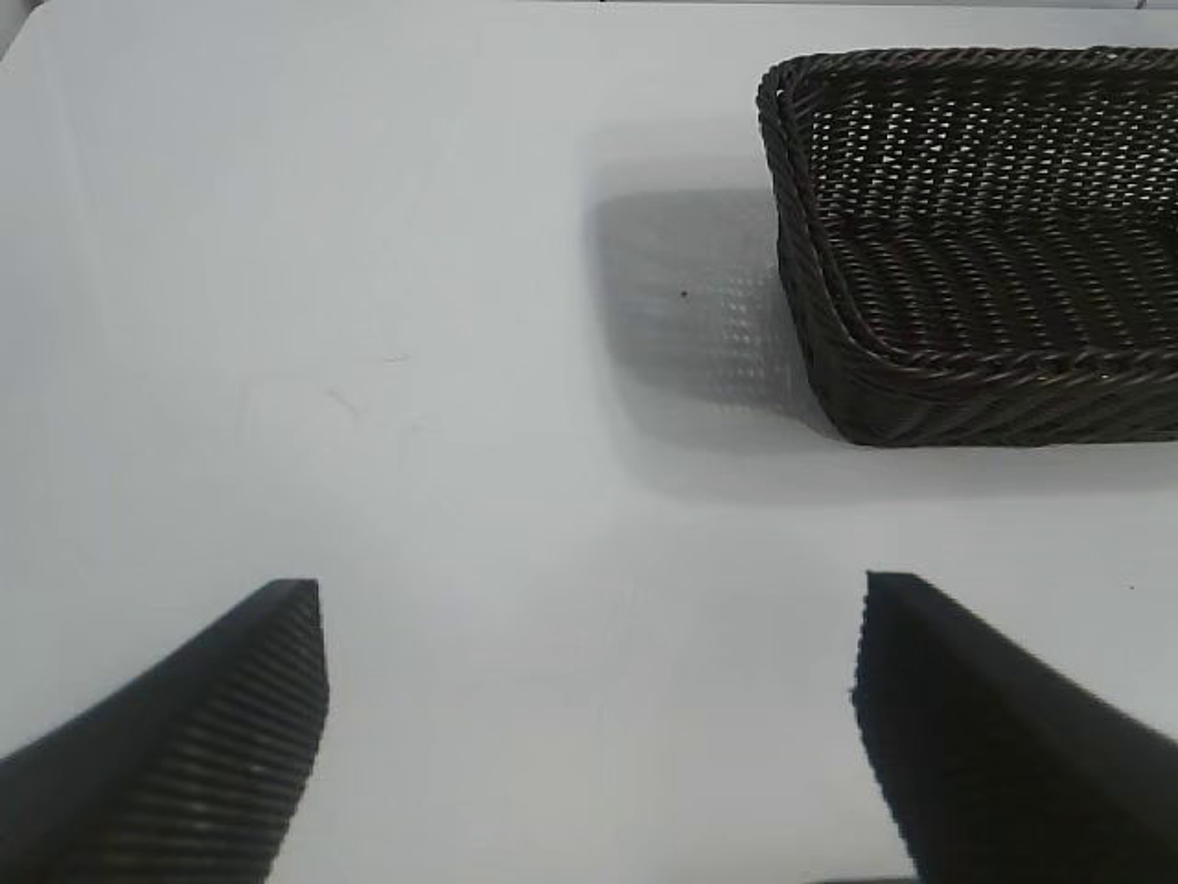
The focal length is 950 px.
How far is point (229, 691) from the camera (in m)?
0.092
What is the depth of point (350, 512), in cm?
40.3
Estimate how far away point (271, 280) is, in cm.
48.3
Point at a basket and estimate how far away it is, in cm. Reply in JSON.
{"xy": [980, 197], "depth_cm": 50.3}
